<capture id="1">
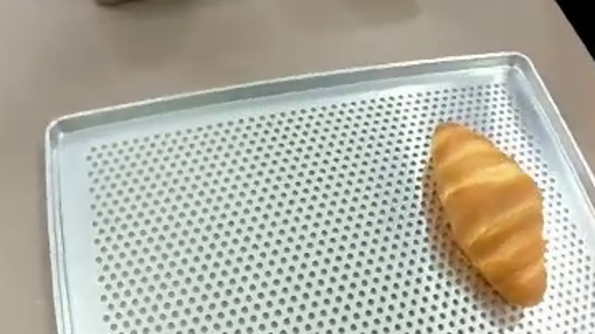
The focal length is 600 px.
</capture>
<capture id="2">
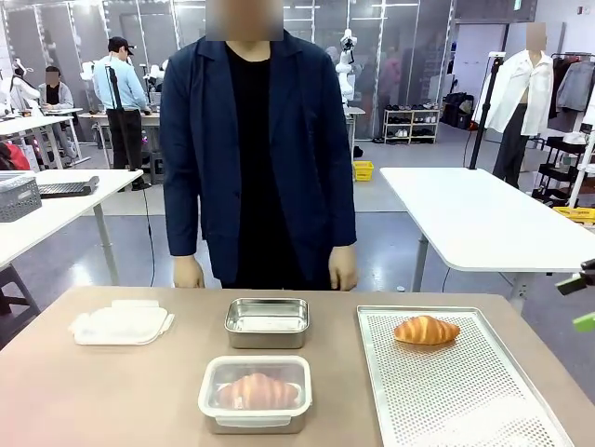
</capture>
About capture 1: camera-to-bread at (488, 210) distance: 38.2 cm.
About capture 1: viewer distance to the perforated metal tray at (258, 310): 38.1 cm.
